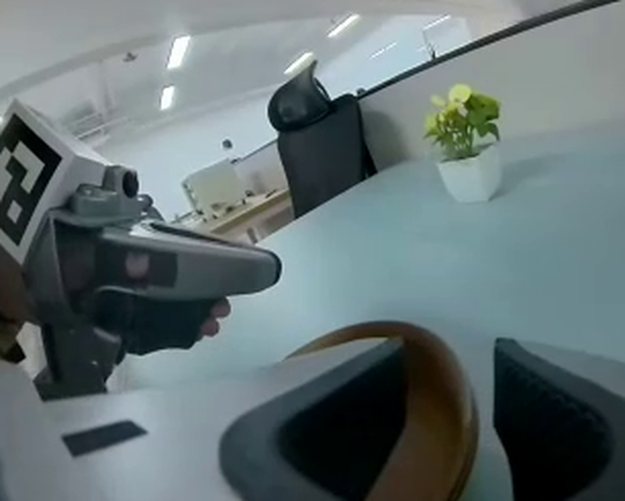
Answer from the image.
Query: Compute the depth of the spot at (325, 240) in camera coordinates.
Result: 53.5 cm or so.
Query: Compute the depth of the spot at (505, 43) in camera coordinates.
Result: 46.5 cm or so.
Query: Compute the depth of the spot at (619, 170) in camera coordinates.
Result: 22.8 cm or so.
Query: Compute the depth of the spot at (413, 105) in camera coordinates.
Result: 76.7 cm or so.
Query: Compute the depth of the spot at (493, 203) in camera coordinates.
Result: 33.8 cm or so.
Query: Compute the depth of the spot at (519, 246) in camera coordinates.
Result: 23.8 cm or so.
